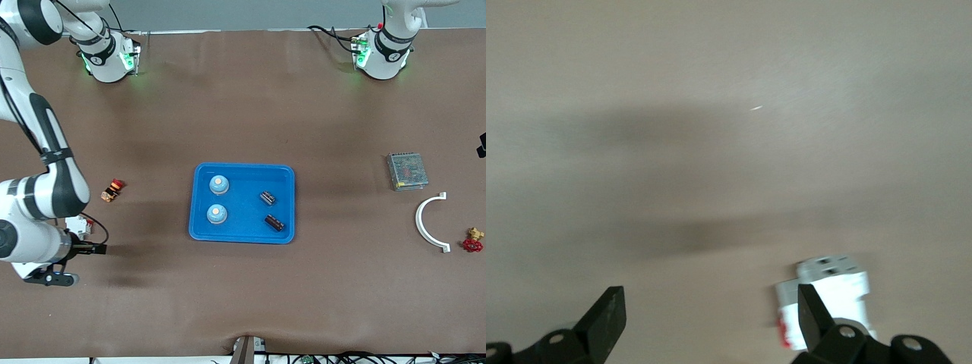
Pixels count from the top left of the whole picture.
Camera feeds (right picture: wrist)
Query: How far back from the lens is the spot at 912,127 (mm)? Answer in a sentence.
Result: The camera is separated from the spot at 912,127 by 243 millimeters.
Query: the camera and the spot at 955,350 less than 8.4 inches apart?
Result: no
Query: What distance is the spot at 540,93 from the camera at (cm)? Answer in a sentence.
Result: From where the picture was taken, the spot at 540,93 is about 23.0 centimeters away.
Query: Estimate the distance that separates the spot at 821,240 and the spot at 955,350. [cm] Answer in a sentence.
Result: The 3D distance between the spot at 821,240 and the spot at 955,350 comes to 18.4 centimeters.
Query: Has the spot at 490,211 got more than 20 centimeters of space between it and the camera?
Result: yes
